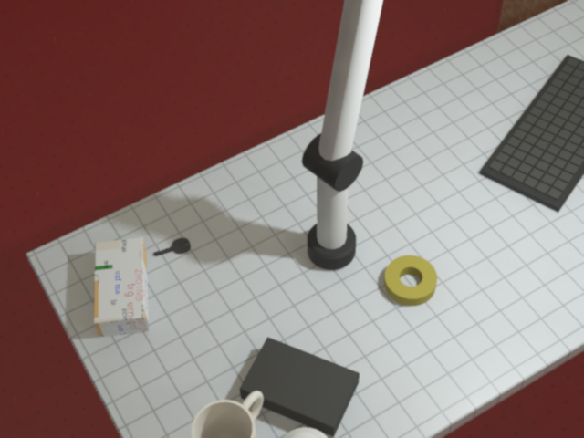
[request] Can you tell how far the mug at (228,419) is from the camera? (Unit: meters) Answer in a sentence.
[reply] It's about 1.13 m away.
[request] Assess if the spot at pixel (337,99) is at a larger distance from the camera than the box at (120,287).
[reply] nope
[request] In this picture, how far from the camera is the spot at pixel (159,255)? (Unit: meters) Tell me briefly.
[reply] Roughly 1.32 m.
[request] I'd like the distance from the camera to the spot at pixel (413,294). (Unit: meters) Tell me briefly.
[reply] 1.25 m from the camera.
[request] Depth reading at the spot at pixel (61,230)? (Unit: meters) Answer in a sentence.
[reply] I'd estimate 2.31 m.
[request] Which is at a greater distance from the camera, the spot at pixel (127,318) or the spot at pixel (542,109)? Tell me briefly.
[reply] the spot at pixel (542,109)
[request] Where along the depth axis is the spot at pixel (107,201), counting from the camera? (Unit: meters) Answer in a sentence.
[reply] The camera is 2.37 m from the spot at pixel (107,201).
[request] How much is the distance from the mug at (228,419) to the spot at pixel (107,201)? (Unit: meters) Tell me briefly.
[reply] 1.33 m or so.
